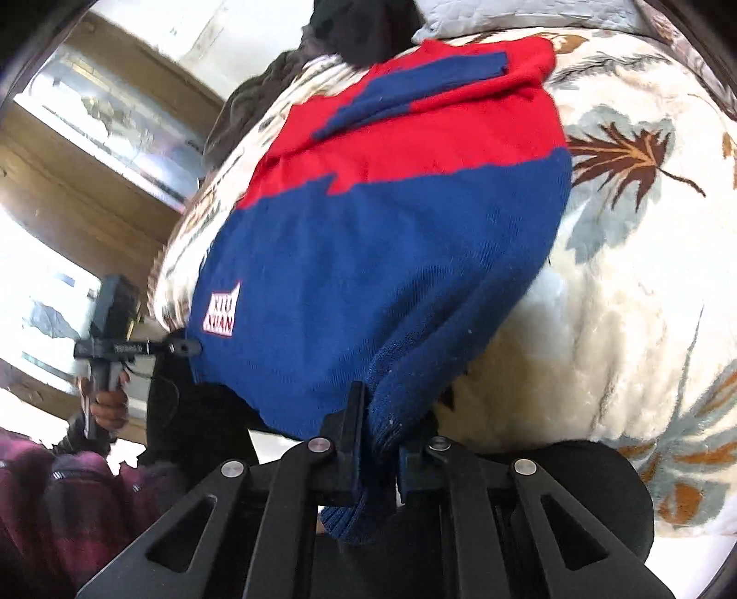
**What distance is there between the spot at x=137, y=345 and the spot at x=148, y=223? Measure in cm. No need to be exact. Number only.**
100

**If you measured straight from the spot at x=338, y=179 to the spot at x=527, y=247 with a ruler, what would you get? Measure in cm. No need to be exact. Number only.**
18

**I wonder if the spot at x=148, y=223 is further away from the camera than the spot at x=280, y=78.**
Yes

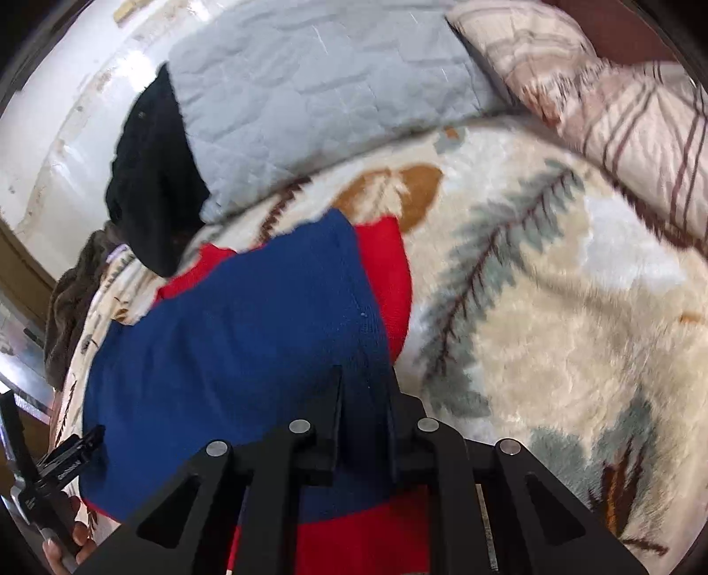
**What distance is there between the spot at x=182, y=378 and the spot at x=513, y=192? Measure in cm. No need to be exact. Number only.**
28

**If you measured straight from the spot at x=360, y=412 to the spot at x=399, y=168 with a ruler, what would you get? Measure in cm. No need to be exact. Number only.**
23

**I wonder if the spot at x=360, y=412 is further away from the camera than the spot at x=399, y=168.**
No

